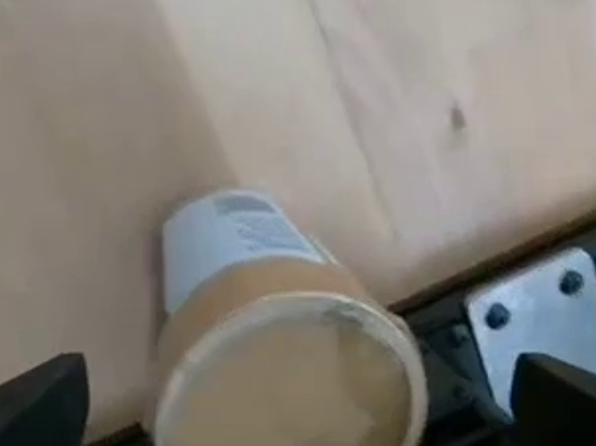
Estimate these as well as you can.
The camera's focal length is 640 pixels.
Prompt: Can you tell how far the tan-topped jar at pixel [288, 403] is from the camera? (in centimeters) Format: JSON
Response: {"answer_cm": 13.0}

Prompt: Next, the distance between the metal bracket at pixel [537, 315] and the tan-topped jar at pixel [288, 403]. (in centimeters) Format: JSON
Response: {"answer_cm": 14.2}

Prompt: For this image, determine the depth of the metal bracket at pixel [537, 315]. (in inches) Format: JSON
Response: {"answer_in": 9.5}

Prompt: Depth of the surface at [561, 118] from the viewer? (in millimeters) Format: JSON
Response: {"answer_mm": 251}

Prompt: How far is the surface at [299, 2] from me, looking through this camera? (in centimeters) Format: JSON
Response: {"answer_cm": 22.0}

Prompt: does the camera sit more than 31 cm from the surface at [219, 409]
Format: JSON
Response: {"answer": false}

